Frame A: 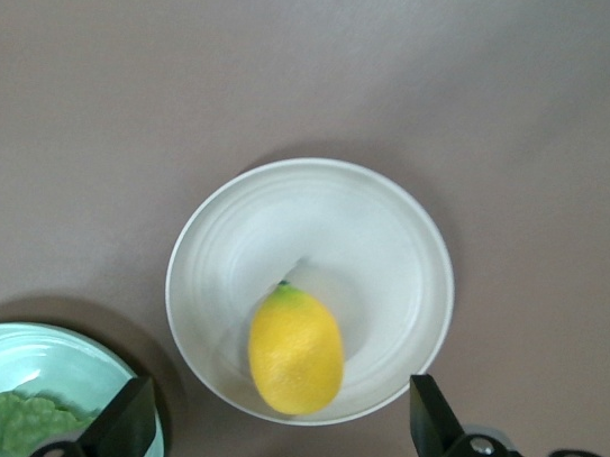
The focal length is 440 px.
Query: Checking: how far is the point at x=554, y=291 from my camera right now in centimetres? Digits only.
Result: 33.0
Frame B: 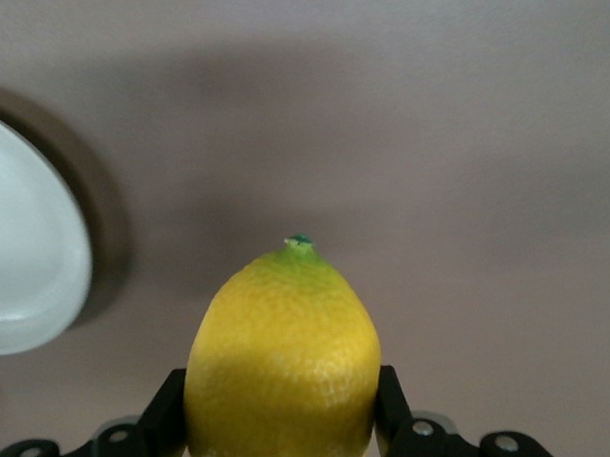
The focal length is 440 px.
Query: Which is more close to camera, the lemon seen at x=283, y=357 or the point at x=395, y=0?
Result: lemon seen at x=283, y=357
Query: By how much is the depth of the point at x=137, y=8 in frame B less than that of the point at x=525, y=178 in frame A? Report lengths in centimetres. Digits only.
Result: 6.1
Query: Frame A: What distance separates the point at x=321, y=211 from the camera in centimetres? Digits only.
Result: 30.8
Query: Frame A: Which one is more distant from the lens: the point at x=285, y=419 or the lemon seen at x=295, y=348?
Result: point at x=285, y=419
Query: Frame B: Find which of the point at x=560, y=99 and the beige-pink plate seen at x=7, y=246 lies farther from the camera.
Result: beige-pink plate seen at x=7, y=246
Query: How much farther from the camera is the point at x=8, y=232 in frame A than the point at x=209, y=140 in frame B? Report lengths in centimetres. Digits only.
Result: 4.5
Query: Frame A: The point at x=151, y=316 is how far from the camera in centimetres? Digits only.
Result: 33.9
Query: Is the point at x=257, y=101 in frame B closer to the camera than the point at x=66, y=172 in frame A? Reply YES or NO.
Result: YES
